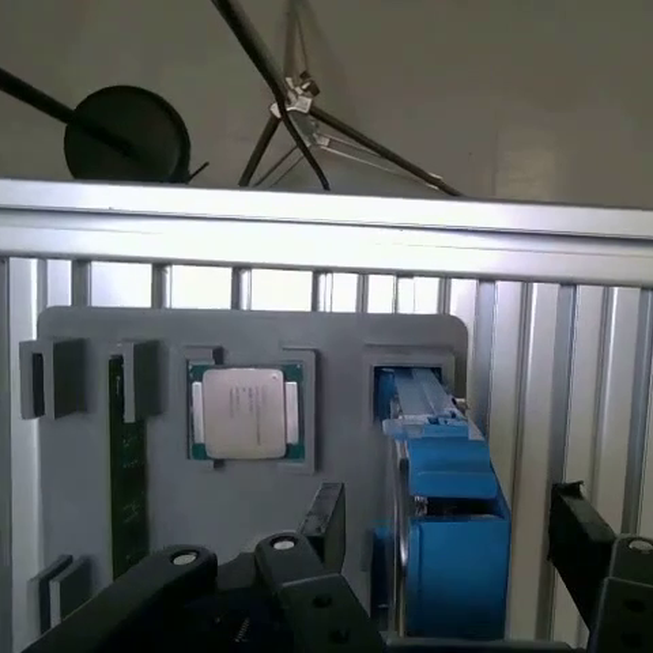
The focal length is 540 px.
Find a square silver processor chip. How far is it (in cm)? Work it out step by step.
Location: (244, 397)
Edge pixels: (242, 367), (244, 457)
Size in pixels = sqrt((244 - 242)**2 + (457 - 367)**2) = 90 px
Real size ~ 4.2 cm
Distance = focal length * real size / size in pixels = 540 * 4.2 / 90 = 25.2 cm
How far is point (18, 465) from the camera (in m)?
0.26
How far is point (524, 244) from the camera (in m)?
0.27
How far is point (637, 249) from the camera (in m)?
0.28
